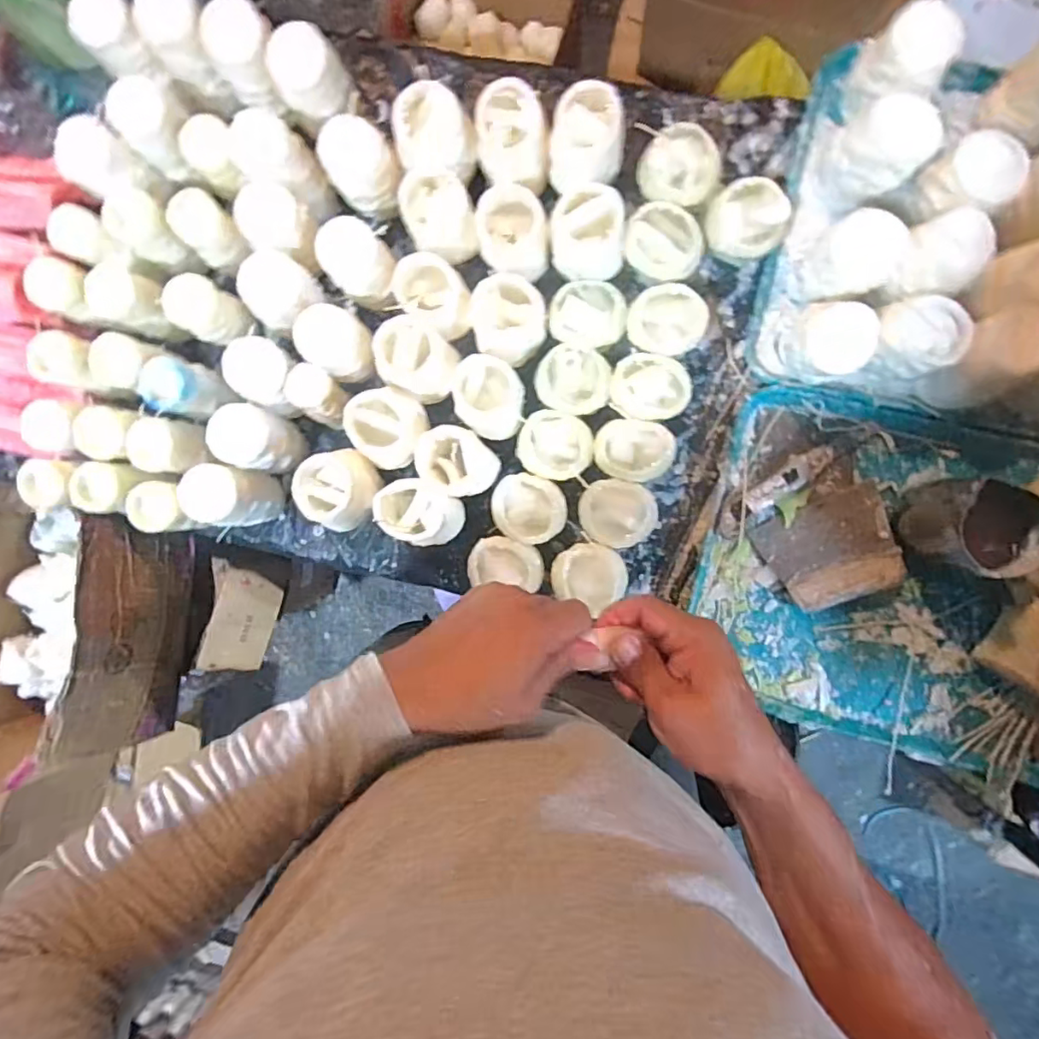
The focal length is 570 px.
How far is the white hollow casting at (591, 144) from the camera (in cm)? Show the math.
Edges: (583, 80), (582, 186)
True span ≈ 10.2 cm
Span in the image = √((583 − 582)² + (186 − 80)²) = 106 px
Depth = focal length × true span / span in the image = 570 × 10.2 / 106 = 54.8 cm
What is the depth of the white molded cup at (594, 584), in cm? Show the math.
Edges: (550, 580), (628, 580)
True span ≈ 8.1 cm
Span in the image = 628 − 550 = 78 px
Depth = focal length × true span / span in the image = 570 × 8.1 / 78 = 59.2 cm
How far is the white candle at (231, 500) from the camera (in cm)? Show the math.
Edges: (176, 493), (286, 501)
True span ≈ 11.9 cm
Span in the image = √((286 − 176)² + (501 − 493)²) = 110 px
Depth = focal length × true span / span in the image = 570 × 11.9 / 110 = 61.7 cm
